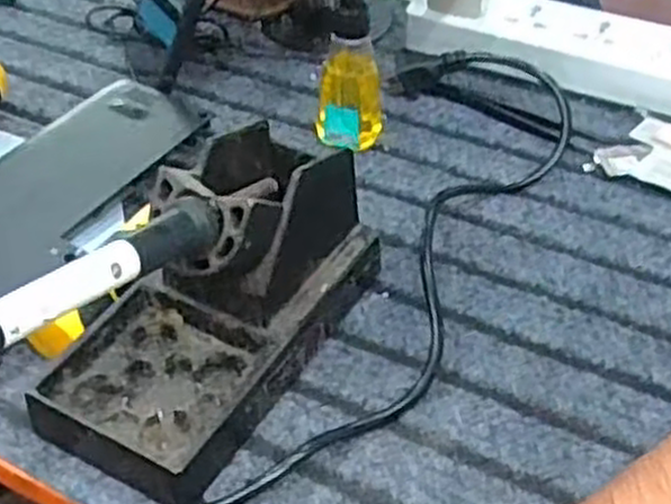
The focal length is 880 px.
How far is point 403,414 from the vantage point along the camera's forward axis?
371 millimetres

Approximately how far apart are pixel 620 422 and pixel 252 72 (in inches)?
13.06

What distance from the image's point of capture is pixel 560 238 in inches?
17.97

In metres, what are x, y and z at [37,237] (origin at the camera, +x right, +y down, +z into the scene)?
(-0.146, -0.007, 0.431)

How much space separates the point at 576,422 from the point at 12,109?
0.38 metres

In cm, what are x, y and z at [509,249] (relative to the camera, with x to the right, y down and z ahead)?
(8.8, -0.1, 45.0)

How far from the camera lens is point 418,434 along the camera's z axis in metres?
0.36

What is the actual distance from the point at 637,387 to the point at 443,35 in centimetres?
27.9

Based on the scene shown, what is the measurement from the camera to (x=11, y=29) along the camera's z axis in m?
0.62

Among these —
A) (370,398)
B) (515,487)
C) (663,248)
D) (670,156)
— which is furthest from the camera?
(670,156)

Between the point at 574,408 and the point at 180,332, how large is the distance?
0.17 m

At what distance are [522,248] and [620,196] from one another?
0.239 ft

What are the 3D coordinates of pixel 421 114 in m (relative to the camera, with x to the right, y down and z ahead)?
(0.052, -0.084, 0.543)

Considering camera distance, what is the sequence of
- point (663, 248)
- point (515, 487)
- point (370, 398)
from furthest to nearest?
1. point (663, 248)
2. point (370, 398)
3. point (515, 487)

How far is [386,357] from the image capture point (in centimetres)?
39.4

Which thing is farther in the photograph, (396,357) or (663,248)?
(663,248)

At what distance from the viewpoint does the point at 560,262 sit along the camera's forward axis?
0.44 metres

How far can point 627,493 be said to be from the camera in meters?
0.23

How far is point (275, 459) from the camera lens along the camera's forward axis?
354mm

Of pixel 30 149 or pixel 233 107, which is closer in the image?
pixel 30 149

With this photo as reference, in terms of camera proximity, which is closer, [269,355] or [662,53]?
[269,355]

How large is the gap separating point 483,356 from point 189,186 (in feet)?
0.49

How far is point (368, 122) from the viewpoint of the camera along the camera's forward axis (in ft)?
1.68
